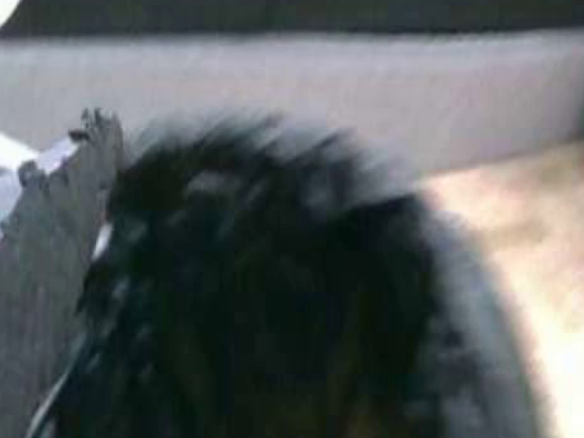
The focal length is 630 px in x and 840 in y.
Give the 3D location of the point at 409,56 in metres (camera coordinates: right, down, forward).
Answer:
(0.185, -0.192, 0.961)

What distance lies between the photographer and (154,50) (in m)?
0.808

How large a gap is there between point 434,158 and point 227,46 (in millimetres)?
419

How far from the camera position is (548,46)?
107.4 centimetres

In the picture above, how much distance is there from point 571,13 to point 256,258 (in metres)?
0.937

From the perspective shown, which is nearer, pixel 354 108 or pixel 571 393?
pixel 571 393

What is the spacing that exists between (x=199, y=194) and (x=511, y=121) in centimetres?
89.3

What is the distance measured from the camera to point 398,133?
1017mm

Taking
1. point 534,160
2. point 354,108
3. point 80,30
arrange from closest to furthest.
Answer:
point 80,30
point 354,108
point 534,160

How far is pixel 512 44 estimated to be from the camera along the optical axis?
1.036m

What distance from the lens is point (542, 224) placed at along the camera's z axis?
1027 millimetres

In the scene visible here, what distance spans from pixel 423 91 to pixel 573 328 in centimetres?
35.3

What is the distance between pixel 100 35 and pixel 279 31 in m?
0.239

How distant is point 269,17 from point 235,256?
543 mm

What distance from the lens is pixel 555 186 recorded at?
1.105 m

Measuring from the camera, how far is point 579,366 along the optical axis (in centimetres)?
84.3

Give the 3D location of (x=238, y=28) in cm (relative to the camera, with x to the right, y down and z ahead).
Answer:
(-7.2, -19.5, 84.0)

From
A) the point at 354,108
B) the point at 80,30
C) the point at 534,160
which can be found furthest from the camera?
the point at 534,160

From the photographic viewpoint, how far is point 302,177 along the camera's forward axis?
328mm

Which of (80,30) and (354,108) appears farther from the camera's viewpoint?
(354,108)

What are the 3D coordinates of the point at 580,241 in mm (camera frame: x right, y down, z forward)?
(481, 28, 1016)

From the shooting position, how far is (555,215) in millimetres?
1049
